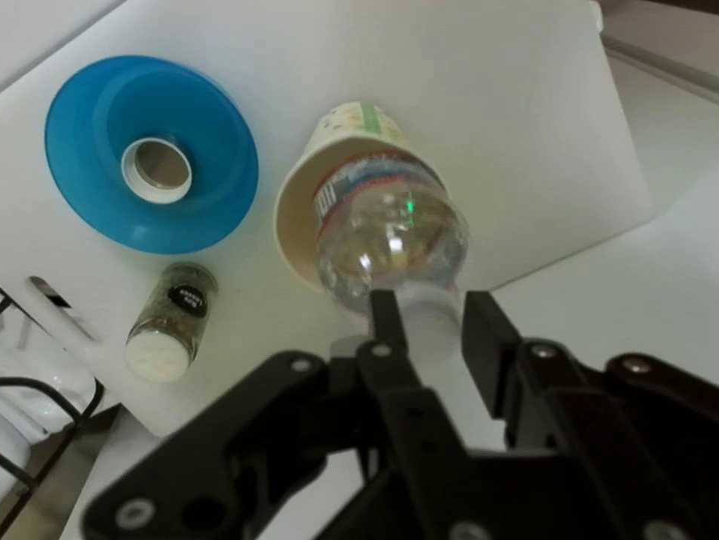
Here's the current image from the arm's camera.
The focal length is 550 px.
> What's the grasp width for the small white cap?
44 millimeters.
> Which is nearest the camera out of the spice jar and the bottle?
The bottle.
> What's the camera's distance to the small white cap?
362 millimeters.
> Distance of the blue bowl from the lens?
329 millimeters.
